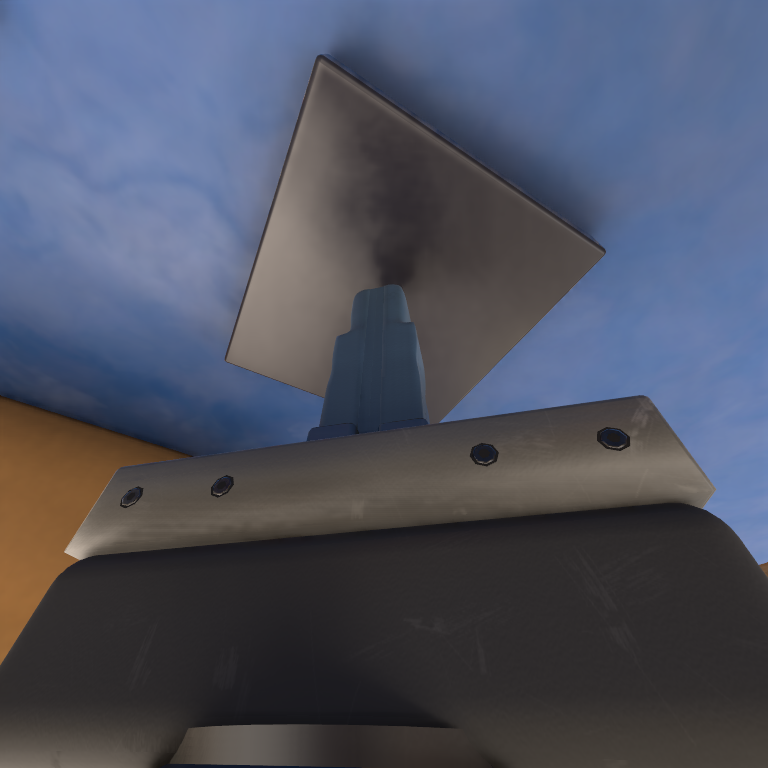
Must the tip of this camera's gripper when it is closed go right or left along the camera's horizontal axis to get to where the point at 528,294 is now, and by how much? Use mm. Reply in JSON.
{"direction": "right", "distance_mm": 66}

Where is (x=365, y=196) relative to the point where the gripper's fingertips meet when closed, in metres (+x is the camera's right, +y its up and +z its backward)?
(-0.007, 0.039, 0.014)

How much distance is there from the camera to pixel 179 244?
0.555 ft

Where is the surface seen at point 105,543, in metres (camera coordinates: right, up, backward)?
(-0.052, -0.030, -0.068)

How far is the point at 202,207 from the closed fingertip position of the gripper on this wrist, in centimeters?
9.1

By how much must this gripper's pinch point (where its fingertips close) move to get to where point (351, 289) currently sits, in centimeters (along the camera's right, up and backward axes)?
(-1.4, 1.1, -1.3)

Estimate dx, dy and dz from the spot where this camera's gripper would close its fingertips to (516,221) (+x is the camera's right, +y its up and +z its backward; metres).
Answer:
(0.053, 0.032, 0.009)

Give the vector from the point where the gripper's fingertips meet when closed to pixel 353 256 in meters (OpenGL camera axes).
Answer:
(-0.012, 0.022, -0.002)

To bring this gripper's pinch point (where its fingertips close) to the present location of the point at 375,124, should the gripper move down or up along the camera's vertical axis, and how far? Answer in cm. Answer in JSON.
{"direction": "up", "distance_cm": 5.6}

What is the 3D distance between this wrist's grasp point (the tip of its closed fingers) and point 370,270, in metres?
0.019

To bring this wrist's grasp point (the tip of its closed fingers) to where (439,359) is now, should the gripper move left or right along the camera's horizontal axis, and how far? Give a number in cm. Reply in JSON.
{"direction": "right", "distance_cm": 3.0}

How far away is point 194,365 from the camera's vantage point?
0.722 ft

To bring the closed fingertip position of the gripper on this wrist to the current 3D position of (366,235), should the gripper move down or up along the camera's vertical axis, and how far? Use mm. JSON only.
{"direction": "up", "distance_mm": 29}

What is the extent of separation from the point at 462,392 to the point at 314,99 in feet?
0.487

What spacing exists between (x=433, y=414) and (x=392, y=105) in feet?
0.499

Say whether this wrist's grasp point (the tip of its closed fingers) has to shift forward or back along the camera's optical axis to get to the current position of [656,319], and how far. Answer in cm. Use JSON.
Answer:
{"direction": "forward", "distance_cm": 4.2}

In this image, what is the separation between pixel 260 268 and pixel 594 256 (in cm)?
14.2

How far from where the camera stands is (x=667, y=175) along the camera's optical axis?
147mm

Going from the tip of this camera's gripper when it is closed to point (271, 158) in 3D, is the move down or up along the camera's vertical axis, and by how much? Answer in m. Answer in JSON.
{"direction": "up", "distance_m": 0.058}

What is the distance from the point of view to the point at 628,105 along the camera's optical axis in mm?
132
